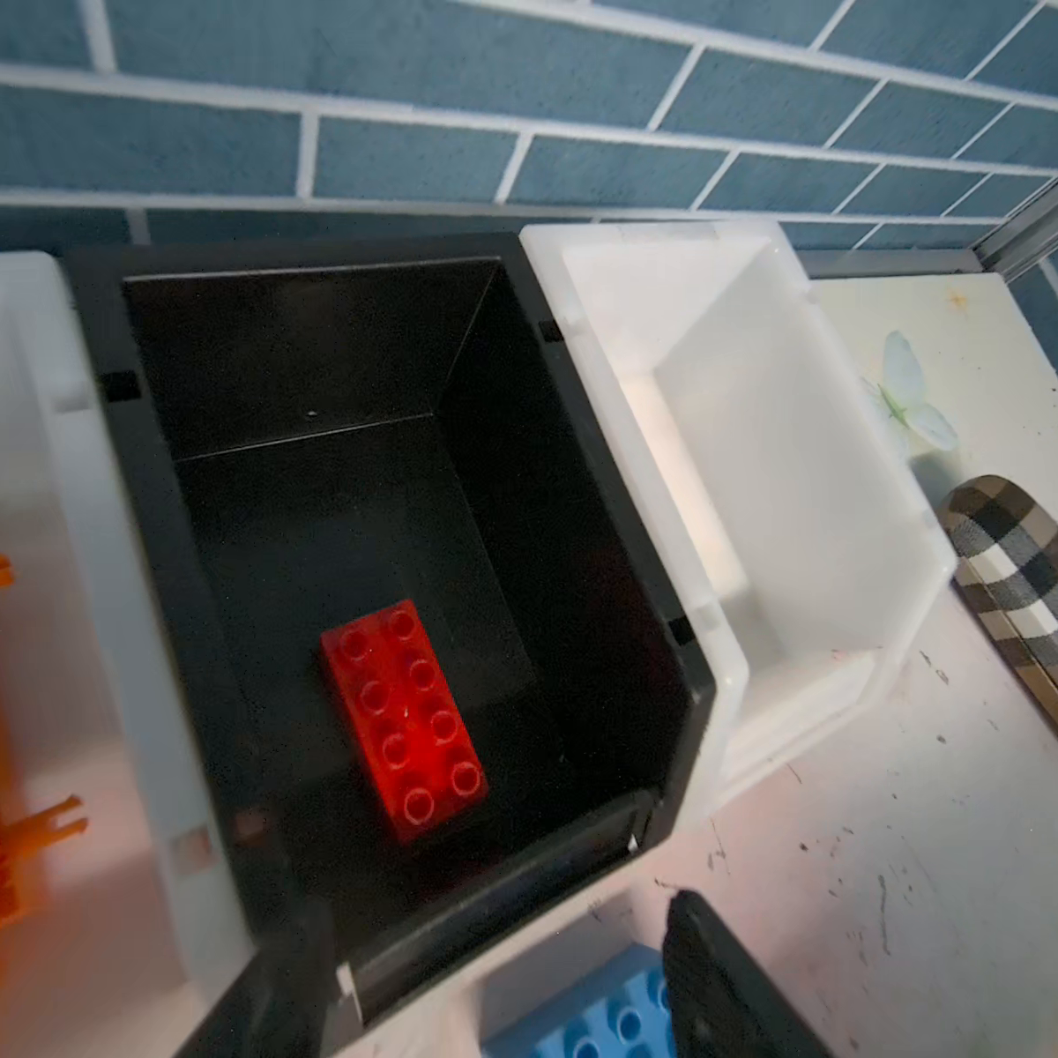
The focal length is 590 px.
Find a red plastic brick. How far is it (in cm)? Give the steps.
Location: (384, 666)
Endpoints: (357, 740), (452, 700)
Size in pixels = sqrt((452 - 357)^2 + (740 - 700)^2) = 103 px
Actual size: about 3.0 cm
Distance = focal length * actual size / size in pixels = 590 * 3.0 / 103 = 17.2 cm
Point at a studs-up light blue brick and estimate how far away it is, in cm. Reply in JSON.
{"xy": [607, 1016], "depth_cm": 17.9}
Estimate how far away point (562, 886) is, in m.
0.173
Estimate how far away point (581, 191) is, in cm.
29.0
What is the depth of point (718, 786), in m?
0.192
